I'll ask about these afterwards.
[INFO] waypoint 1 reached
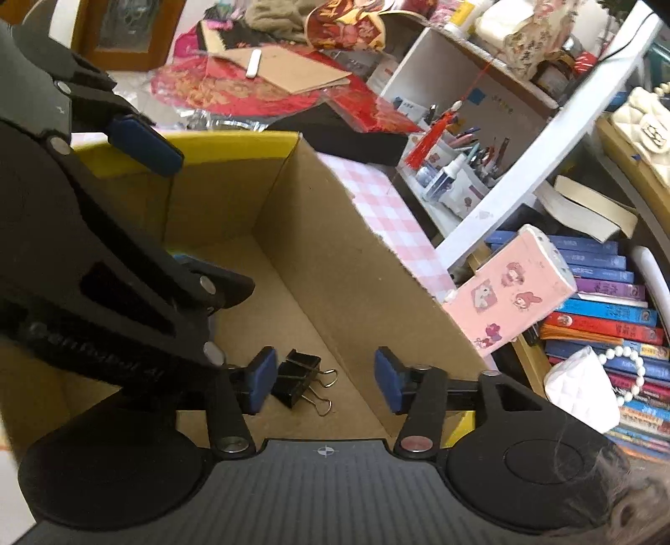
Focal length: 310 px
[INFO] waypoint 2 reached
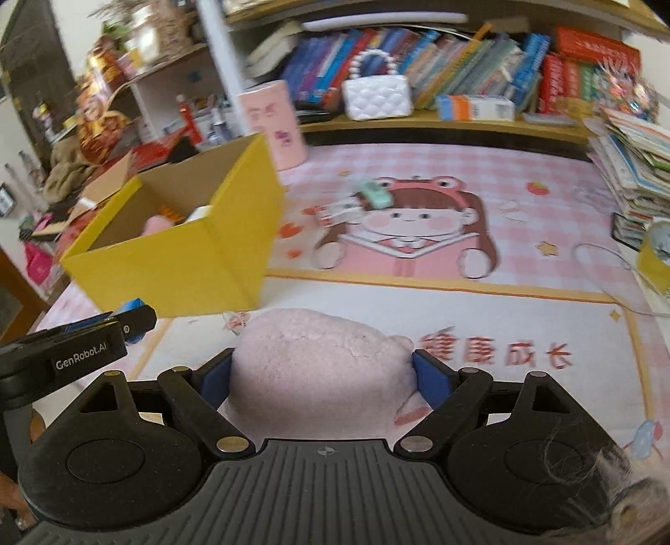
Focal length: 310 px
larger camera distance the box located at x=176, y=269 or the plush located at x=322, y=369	The box.
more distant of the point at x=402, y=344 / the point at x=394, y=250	The point at x=394, y=250.
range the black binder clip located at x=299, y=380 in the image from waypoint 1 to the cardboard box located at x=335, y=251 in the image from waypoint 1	4 inches.
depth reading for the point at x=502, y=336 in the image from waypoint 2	9 inches.
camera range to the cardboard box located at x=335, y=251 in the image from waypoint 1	9 inches.
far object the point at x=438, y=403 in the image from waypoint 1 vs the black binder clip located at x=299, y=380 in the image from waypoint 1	The black binder clip located at x=299, y=380 in the image from waypoint 1.
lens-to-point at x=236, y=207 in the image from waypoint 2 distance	12 inches.
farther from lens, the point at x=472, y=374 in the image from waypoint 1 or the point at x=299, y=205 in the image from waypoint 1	The point at x=299, y=205 in the image from waypoint 1.
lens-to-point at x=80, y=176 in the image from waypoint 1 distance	2 inches.
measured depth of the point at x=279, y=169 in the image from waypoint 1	10 inches.
